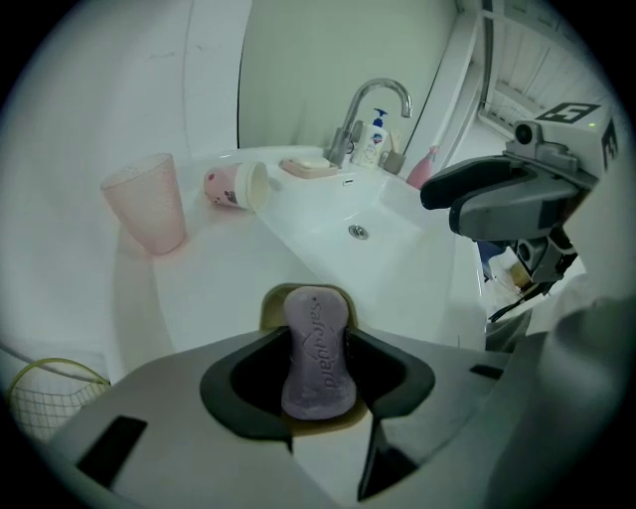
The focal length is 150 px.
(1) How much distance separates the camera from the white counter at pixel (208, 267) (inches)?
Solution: About 5.5 in.
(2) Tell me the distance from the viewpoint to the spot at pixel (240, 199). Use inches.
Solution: About 7.0 in.
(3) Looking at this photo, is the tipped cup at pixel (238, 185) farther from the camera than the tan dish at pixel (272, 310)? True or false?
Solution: True.
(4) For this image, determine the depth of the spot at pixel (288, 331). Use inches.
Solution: About 3.7 in.
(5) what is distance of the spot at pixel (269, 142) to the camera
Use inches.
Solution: About 14.7 in.
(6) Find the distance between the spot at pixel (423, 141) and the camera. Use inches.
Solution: About 40.2 in.
